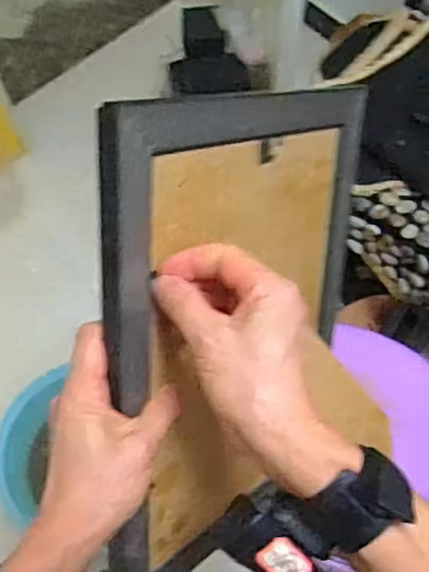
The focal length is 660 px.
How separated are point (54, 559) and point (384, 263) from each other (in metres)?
0.979

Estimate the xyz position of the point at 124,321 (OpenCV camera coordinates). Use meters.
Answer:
(-0.051, 0.020, 0.372)

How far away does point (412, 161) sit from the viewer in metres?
1.196

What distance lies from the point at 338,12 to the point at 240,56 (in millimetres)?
426

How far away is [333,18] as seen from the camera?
5.785ft

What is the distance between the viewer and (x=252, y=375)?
33.2 cm

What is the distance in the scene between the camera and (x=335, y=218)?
54.1 cm

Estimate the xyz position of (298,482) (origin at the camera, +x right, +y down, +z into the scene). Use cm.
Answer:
(4.2, 9.7, 32.2)

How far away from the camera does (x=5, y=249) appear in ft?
5.422

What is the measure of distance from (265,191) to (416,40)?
3.150 ft

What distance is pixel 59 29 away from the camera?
6.291 ft

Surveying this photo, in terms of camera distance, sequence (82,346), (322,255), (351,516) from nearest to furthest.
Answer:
1. (351,516)
2. (82,346)
3. (322,255)

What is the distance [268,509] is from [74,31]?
185.3 cm

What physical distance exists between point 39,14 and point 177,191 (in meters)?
1.723

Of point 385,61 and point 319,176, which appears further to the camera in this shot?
point 385,61

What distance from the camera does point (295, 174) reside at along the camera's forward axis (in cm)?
48.1

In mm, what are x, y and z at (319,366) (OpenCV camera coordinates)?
(80, 62, 502)

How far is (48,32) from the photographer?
6.277ft

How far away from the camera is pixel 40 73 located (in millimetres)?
1941

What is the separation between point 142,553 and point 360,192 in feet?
2.833

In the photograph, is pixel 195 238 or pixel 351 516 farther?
pixel 195 238

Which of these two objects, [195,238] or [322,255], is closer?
[195,238]

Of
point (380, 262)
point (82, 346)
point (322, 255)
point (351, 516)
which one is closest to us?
point (351, 516)
